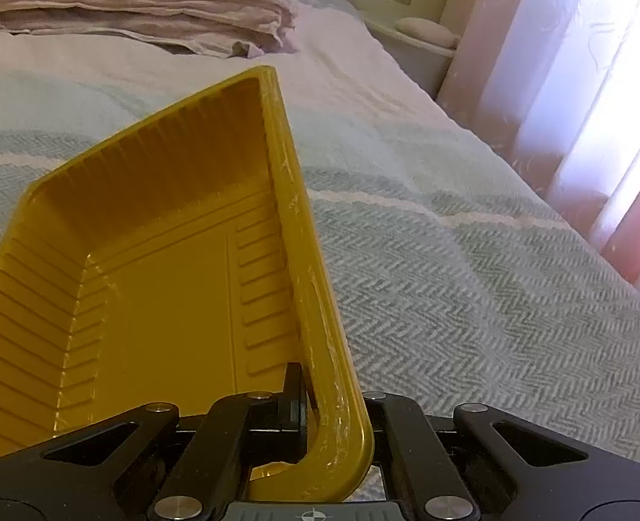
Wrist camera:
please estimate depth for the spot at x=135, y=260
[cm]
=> 26.7 cm
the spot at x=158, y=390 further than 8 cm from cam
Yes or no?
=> Yes
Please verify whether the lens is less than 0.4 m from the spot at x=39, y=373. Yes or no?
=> Yes
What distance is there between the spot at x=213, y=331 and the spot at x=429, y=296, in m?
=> 0.222 m
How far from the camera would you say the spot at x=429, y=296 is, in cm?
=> 37.9 cm
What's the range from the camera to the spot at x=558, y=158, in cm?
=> 127.1 cm
